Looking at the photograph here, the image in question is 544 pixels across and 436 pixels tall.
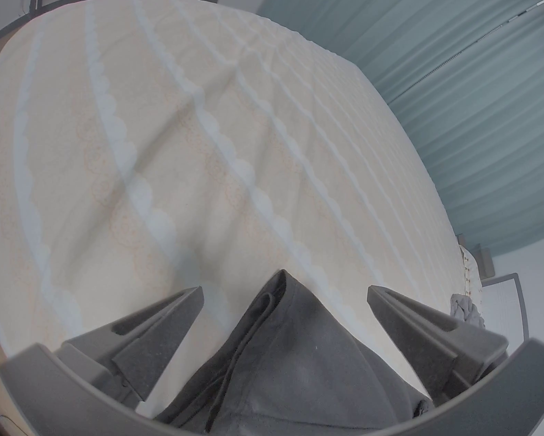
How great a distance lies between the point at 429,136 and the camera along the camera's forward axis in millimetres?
921

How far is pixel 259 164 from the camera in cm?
15.3

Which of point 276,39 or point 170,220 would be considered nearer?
point 170,220

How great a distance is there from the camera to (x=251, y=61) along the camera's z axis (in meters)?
0.20

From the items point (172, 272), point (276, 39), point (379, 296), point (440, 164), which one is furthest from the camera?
point (440, 164)

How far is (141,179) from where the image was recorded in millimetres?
97

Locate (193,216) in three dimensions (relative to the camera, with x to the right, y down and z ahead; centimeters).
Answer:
(-5.1, -0.1, 11.2)

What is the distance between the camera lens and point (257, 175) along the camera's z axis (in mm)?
149

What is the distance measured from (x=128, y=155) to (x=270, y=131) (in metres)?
0.13

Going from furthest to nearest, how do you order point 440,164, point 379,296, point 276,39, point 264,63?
1. point 440,164
2. point 276,39
3. point 264,63
4. point 379,296

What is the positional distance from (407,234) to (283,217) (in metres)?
0.30

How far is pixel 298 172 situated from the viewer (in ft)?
0.59

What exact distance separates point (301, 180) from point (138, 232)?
14.7 centimetres

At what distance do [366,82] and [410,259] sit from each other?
3.164 ft

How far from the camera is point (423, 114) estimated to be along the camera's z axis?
0.87 meters

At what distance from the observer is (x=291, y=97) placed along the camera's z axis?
0.724 ft

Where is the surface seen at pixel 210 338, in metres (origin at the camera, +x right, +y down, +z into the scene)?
(-0.038, 0.074, 0.097)

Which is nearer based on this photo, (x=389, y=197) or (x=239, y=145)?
(x=239, y=145)

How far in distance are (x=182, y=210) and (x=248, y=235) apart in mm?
49

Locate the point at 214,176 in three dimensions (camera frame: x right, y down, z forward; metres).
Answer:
(-0.043, -0.030, 0.127)

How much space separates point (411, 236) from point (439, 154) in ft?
4.02

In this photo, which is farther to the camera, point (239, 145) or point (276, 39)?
point (276, 39)

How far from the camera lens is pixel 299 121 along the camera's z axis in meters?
0.21
